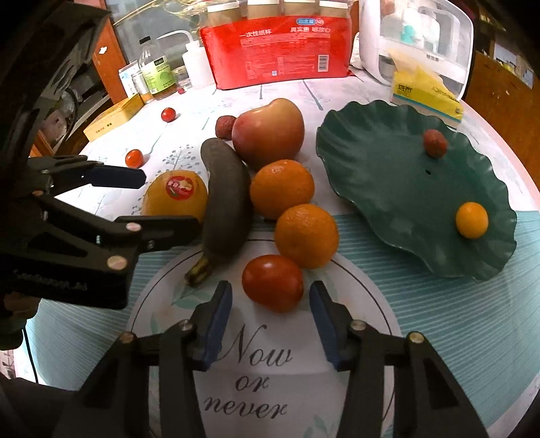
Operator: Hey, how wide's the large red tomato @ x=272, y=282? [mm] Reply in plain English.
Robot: The large red tomato @ x=272, y=282 is approximately 36 mm in width.
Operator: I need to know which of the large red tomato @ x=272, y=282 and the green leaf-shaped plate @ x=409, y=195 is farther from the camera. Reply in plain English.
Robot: Of the pair the large red tomato @ x=272, y=282 and the green leaf-shaped plate @ x=409, y=195, the one farther out is the green leaf-shaped plate.
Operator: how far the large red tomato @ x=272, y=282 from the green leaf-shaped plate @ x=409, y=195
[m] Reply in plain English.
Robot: The distance of the large red tomato @ x=272, y=282 from the green leaf-shaped plate @ x=409, y=195 is about 0.140 m.
